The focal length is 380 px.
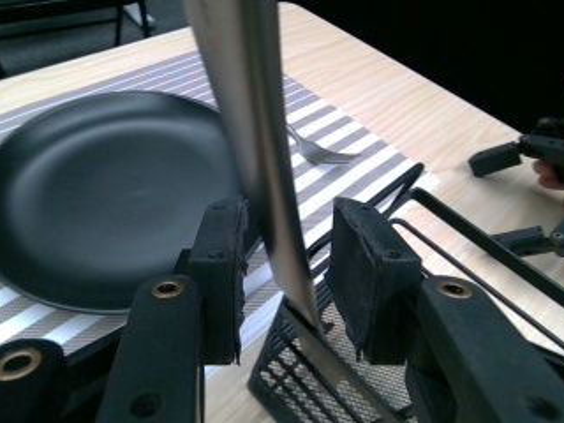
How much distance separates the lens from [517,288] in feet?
0.977

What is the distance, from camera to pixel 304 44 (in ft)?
1.587

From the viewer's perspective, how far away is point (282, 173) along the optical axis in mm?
71

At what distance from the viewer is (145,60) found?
413mm

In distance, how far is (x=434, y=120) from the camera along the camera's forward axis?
0.421 metres

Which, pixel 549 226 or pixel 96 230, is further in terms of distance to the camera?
pixel 549 226

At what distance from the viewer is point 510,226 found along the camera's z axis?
340mm

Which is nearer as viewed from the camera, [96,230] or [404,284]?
[404,284]

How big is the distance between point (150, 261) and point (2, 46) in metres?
1.647

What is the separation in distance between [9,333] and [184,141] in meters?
0.188

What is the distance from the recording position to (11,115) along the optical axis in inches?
12.91

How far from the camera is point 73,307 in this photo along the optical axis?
0.205 m

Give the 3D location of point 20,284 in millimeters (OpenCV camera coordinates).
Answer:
(-150, 42, 209)

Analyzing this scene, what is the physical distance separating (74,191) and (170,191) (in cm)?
7.0

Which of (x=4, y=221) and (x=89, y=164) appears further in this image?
(x=89, y=164)

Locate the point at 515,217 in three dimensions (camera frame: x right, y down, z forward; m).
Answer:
(0.203, 0.005, 0.346)

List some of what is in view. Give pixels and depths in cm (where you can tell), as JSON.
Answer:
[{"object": "black wire rack", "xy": [448, 230]}, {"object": "black plate", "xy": [103, 192], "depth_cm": 28.2}, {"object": "flat silver utensil", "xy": [254, 106], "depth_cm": 5.8}, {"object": "fork", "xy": [316, 152], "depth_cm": 35.4}]

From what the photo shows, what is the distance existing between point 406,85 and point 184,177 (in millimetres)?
297
